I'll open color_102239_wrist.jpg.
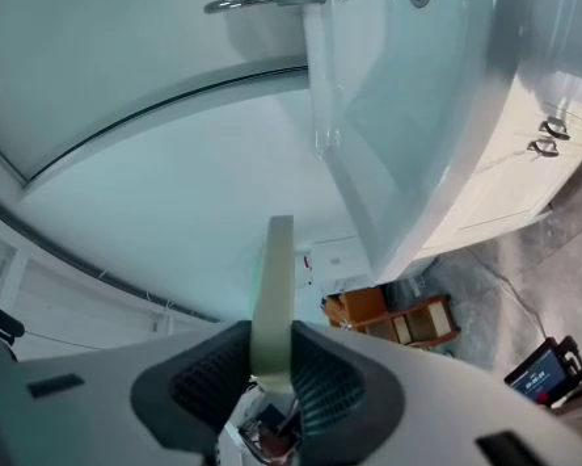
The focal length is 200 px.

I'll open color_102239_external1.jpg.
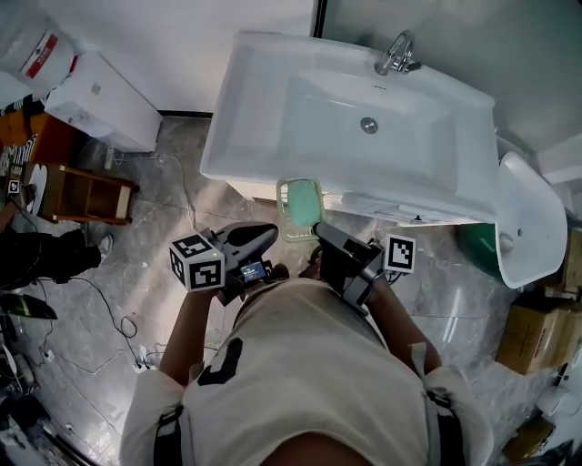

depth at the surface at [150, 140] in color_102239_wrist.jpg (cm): 55.1
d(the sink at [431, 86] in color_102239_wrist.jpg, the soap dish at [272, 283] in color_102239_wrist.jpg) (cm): 45.4
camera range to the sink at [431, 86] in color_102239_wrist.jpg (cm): 28.7
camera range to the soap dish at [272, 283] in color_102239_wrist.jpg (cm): 11.8
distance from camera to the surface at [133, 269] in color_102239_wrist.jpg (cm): 143.2
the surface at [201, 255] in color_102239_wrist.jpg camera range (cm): 133.1
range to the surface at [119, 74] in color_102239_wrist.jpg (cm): 42.6
